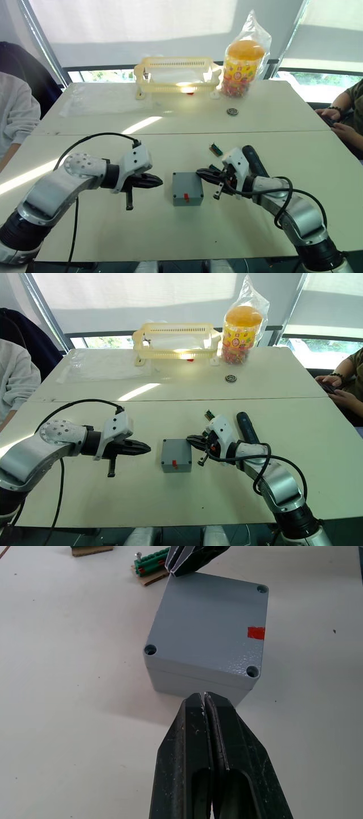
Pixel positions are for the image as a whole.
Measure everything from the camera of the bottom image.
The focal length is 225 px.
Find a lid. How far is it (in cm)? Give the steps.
Pixel: (209, 625)
Opposite edges: (155, 615), (264, 639)
Size in the image = √((264 − 155)² + (639 − 615)²) = 112 px
Real size ≈ 7.0 cm
Distance from the camera = focal length × real size ÷ size in the image = 225 × 7.0 ÷ 112 = 14.1 cm
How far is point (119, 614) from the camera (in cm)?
21.8
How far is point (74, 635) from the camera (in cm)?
20.8
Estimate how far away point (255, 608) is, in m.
0.15
